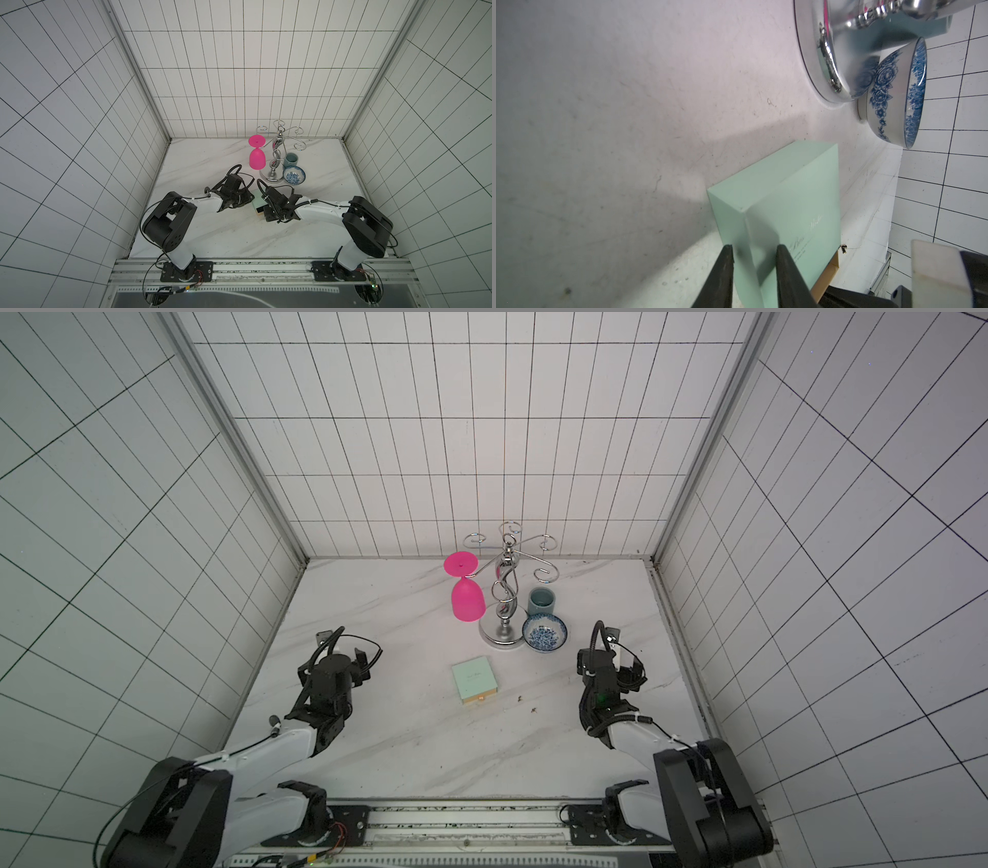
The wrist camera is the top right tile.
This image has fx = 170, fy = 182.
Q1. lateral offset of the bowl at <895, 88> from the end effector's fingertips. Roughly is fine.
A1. 16 cm right.

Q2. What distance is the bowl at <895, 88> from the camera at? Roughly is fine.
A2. 18 cm.

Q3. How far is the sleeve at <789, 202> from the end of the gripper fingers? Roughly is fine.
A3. 3 cm.

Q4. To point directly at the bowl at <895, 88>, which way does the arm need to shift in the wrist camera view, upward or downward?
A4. Up.

